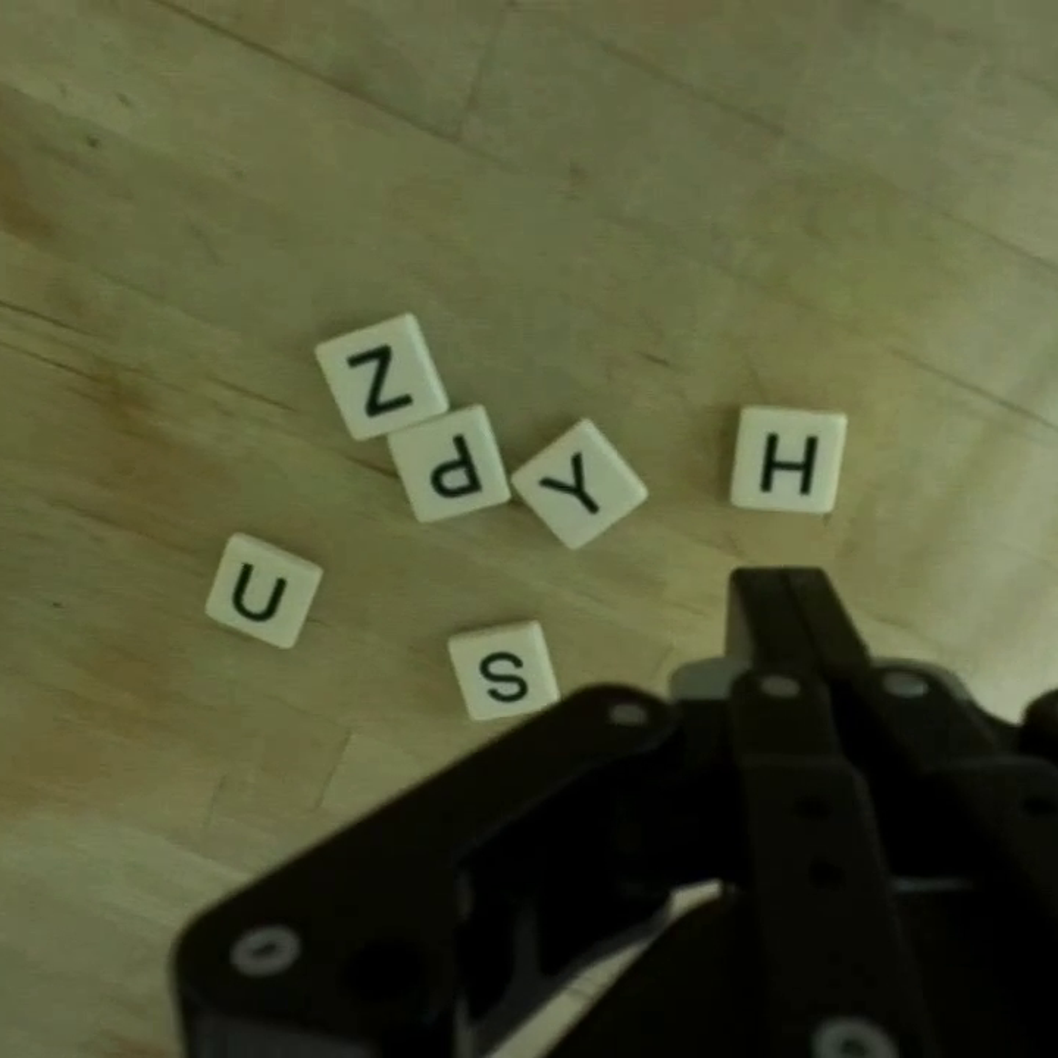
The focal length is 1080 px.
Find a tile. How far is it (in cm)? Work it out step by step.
Pixel: (579, 487)
Endpoints: (539, 517), (621, 454)
Size in pixels = √((621 − 539)² + (517 − 454)²) = 103 px
Real size ≈ 1.9 cm
Depth = focal length × real size / size in pixels = 1080 × 1.9 / 103 = 19.9 cm
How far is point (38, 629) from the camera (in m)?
0.220
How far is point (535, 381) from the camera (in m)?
0.194
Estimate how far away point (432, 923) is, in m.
0.090
